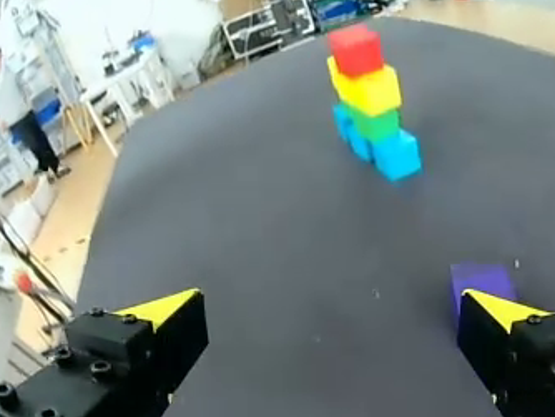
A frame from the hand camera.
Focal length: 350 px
Question: Range to the purple cube @ 482,278 in centimetres? A rough figure will do.
Answer: About 15 centimetres.

Question: Give me the depth of the spot at pixel 298,35. [centimetres] A rough figure will do.
Answer: About 251 centimetres.

Question: Tell me the distance between the purple cube @ 482,278 and the spot at pixel 354,95. [centimetres] A rough figure will do.
Answer: About 18 centimetres.

Question: As seen in the photo, which lies farther from the camera: the spot at pixel 447,73 or the spot at pixel 276,7?
Answer: The spot at pixel 276,7.

Question: Has the spot at pixel 293,344 got more than 40 centimetres of space between it and the camera? Write 1 for yes and 0 for no.
Answer: 0

Question: From the camera, how far is the spot at pixel 213,185 in centimetres? A rough figure will do.
Answer: About 39 centimetres.

Question: What's the depth to the spot at pixel 138,161 in centimetres? A rough figure will do.
Answer: About 54 centimetres.

